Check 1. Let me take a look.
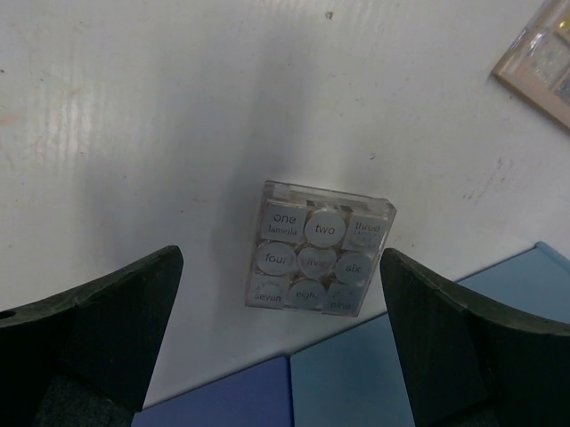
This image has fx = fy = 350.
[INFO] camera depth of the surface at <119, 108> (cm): 15.0
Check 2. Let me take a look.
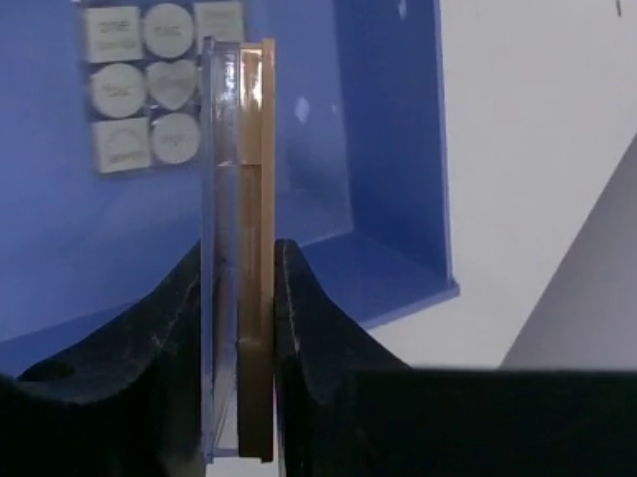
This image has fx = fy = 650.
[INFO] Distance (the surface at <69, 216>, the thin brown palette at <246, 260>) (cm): 16.7
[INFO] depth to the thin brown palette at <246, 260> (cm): 10.7
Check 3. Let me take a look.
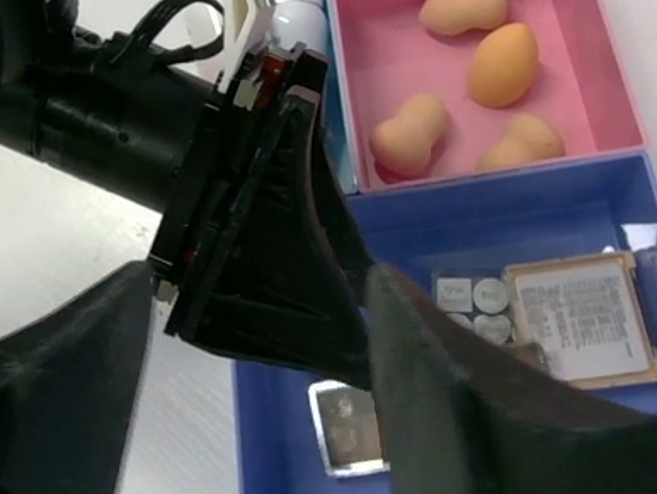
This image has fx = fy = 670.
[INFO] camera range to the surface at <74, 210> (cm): 46.4
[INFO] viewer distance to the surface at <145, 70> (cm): 22.7
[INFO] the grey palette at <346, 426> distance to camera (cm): 38.6
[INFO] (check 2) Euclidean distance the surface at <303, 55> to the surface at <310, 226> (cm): 7.9
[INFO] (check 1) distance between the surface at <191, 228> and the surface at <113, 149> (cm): 5.1
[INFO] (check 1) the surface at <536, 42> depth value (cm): 14.7
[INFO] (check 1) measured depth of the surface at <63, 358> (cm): 7.5
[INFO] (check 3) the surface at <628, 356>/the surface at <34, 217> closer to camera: surface at <628, 356>
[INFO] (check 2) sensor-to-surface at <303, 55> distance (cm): 27.7
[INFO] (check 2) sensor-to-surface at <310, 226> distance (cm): 30.6
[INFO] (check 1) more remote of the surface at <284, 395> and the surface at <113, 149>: surface at <284, 395>
